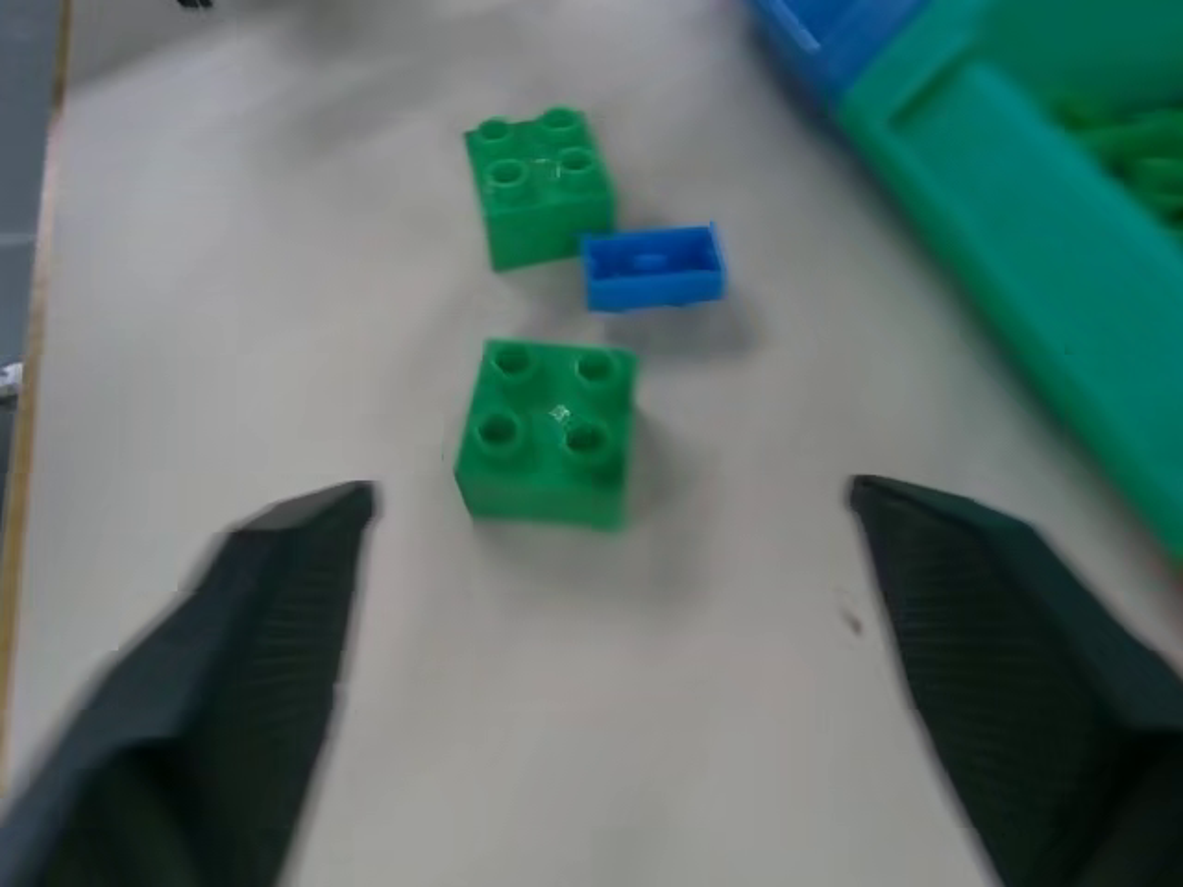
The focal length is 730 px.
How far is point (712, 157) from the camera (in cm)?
20.2
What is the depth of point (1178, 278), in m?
0.12
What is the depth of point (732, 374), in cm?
17.0
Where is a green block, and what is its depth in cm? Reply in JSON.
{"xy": [544, 189], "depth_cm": 17.1}
